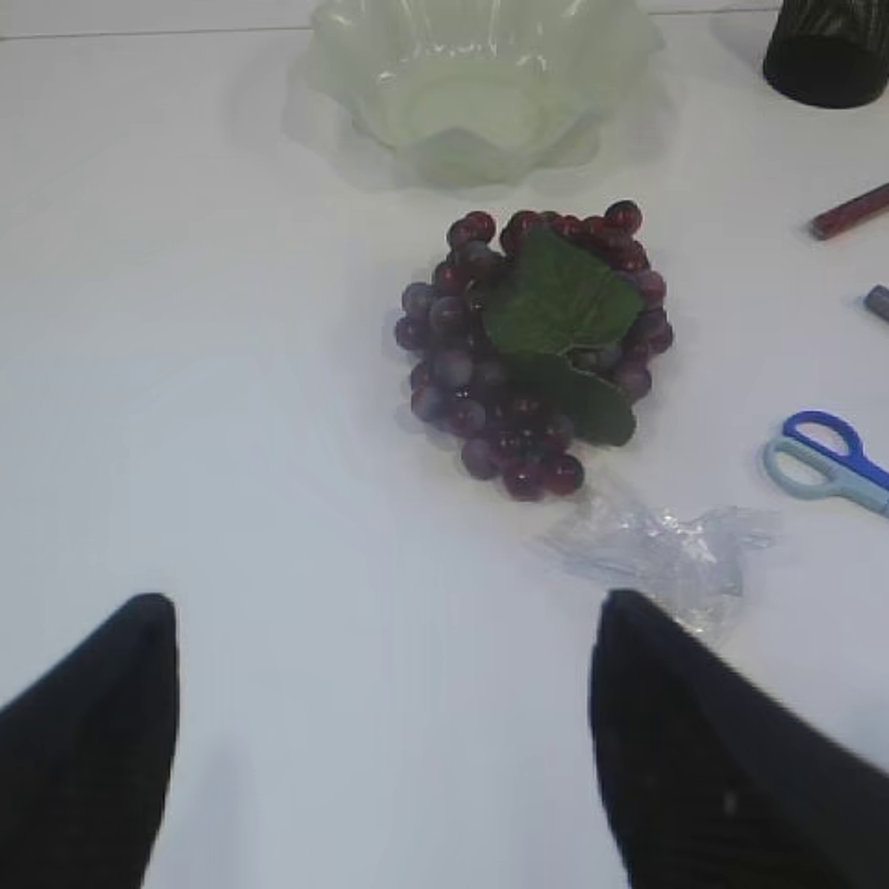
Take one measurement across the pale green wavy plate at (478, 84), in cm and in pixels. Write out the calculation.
True size ~ 18.9 cm
Edges: (323, 94), (628, 94)
Apparent size = 628 - 323 = 305 px
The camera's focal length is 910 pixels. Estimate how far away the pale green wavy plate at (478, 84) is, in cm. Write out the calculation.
Depth = focal length * true size / apparent size = 910 * 18.9 / 305 = 56.4 cm
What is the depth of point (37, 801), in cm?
7.5
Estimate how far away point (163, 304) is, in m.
0.499
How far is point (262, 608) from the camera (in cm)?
38.5
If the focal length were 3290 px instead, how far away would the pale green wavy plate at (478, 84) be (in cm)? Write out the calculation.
Depth = focal length * true size / apparent size = 3290 * 18.9 / 305 = 203.9 cm
